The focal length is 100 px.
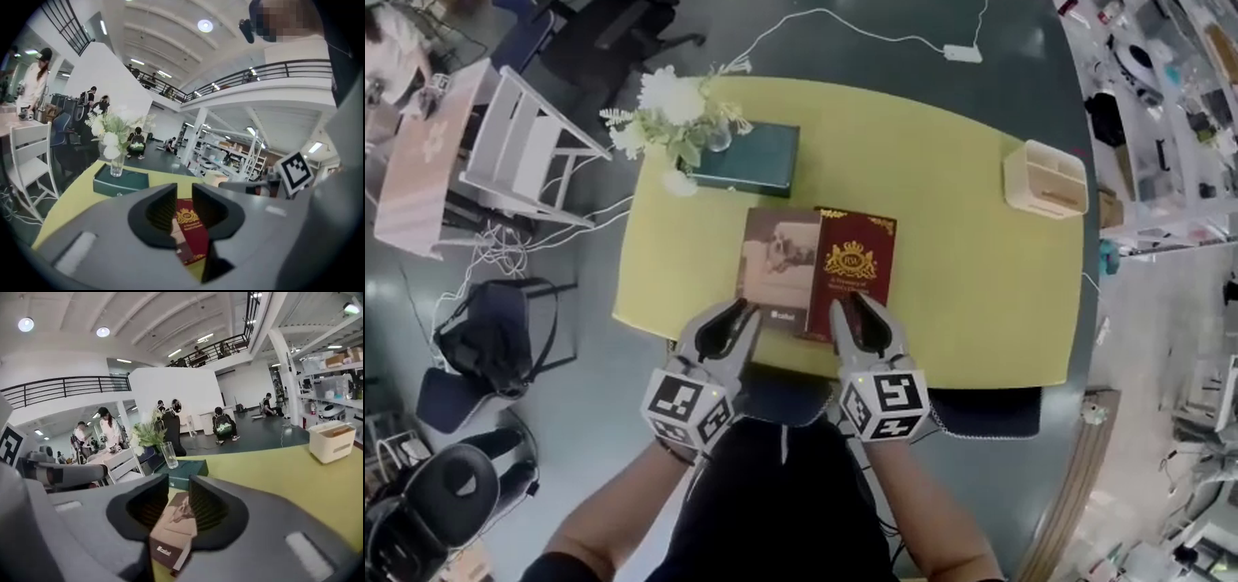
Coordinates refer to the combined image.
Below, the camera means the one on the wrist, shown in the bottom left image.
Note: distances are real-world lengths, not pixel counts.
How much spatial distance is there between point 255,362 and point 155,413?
6.00 m

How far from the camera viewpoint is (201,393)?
126.51 inches

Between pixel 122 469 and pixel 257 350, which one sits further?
pixel 257 350

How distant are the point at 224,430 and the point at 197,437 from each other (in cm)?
122.7

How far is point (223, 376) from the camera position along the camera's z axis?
4443mm

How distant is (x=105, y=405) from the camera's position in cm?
366.3

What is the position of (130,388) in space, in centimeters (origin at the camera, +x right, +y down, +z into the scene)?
(-257.9, -243.2, 441.2)

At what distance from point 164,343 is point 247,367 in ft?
17.32

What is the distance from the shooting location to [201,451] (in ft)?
7.60

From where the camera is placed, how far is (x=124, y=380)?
4.30 metres

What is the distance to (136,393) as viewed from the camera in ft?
13.53

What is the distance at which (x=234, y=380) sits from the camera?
4.30 metres

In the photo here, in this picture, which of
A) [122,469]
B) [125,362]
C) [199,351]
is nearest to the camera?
[122,469]

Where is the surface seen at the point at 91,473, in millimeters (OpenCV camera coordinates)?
(-118, 51, 105)

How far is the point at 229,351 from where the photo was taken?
3495 millimetres

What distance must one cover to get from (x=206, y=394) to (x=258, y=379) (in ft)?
10.90

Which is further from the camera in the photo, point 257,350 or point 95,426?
point 95,426

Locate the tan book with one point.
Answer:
(174,530)
